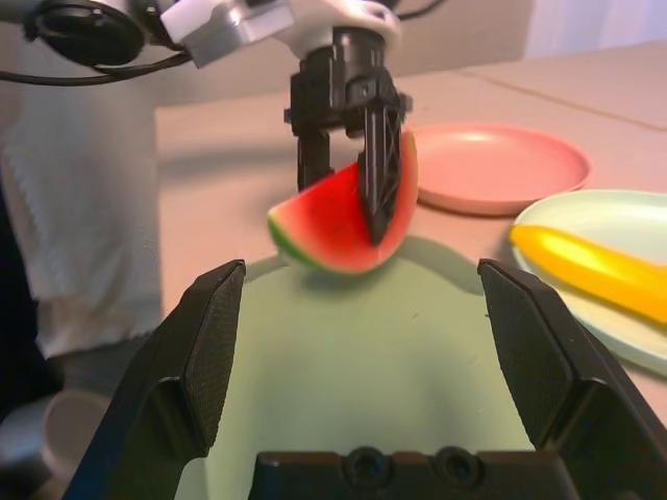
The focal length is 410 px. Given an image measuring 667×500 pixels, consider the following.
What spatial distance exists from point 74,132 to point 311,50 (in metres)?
0.887

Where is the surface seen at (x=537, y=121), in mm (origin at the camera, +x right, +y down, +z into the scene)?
(277, -170, 539)

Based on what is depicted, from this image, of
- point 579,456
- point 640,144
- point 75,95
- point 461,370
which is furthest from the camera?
point 75,95

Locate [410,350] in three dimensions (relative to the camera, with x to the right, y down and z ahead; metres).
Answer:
(0.047, 0.058, 0.236)

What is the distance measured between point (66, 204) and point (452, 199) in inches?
39.30

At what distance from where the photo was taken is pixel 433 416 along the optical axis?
20.3 centimetres

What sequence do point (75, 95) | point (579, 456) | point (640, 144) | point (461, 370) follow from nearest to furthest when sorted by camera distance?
point (579, 456) < point (461, 370) < point (640, 144) < point (75, 95)

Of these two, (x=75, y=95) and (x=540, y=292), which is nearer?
(x=540, y=292)

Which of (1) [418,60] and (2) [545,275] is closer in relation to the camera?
(2) [545,275]

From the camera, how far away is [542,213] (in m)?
0.318

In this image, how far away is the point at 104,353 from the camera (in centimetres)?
115.0

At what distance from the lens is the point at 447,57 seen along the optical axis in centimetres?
95.6

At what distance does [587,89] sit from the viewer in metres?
0.644

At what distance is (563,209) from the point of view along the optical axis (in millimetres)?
326

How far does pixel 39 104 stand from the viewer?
886 millimetres

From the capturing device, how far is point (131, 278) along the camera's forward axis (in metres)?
1.136

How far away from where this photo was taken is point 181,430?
0.277 feet

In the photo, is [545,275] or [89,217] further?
[89,217]

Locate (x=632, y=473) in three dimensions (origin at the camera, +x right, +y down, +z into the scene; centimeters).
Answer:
(5.2, 3.8, 6.9)

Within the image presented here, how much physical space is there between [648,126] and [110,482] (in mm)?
637

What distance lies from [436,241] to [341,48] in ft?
0.526

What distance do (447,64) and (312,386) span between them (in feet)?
3.112

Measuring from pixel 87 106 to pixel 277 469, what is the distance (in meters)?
1.061
